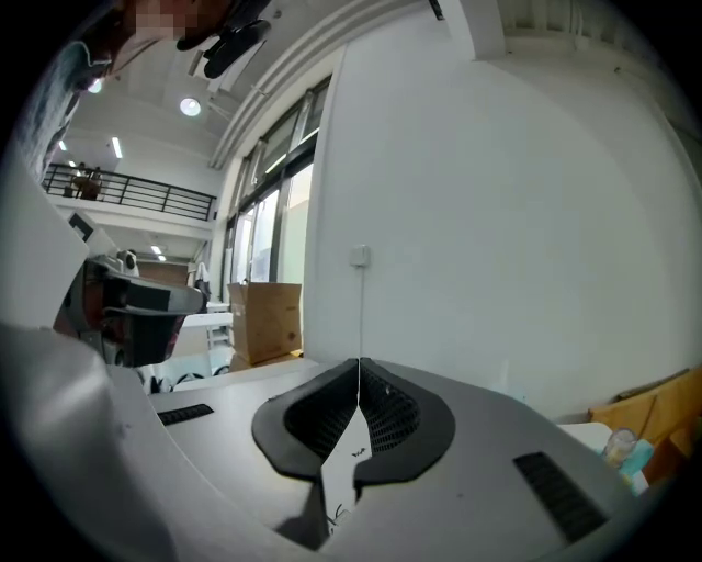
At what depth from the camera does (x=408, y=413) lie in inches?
2.46

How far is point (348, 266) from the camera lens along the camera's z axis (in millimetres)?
762

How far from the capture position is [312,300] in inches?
33.66

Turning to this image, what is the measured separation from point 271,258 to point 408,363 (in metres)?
1.745

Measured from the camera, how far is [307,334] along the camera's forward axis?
0.850m

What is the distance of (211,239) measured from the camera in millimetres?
3029

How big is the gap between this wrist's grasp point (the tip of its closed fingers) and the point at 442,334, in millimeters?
519

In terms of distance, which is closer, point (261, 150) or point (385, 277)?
point (385, 277)

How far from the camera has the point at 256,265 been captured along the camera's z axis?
6.713 ft

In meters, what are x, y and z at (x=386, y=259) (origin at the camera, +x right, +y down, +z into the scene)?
(0.113, -0.077, 0.656)

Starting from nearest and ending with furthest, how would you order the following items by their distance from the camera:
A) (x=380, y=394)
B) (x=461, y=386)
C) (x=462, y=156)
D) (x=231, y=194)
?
(x=380, y=394)
(x=461, y=386)
(x=462, y=156)
(x=231, y=194)

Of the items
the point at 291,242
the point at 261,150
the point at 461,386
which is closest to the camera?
the point at 461,386

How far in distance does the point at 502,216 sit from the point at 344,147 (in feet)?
2.949

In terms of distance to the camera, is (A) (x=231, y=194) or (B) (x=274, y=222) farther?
(A) (x=231, y=194)

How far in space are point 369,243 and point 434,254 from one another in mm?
280

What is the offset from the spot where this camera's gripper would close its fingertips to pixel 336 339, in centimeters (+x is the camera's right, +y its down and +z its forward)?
(-10.0, 24.0, 66.1)

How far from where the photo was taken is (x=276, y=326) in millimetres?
870

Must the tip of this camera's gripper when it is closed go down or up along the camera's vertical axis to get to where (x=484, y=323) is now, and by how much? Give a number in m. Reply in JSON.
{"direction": "down", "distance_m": 0.087}

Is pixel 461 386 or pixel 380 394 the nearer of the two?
pixel 380 394

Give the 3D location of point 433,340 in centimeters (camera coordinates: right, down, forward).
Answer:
(26.1, 21.5, 52.8)

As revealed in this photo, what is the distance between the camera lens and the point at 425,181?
577mm

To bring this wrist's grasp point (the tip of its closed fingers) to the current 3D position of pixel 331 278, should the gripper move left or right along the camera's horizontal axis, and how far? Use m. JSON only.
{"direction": "left", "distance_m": 0.124}

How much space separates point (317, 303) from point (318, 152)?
100.6 centimetres

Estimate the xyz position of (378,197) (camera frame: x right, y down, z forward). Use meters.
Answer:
(0.091, -0.363, 0.691)

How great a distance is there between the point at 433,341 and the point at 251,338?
843mm

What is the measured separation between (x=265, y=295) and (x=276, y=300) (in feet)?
0.244

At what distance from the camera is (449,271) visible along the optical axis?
52.0 centimetres
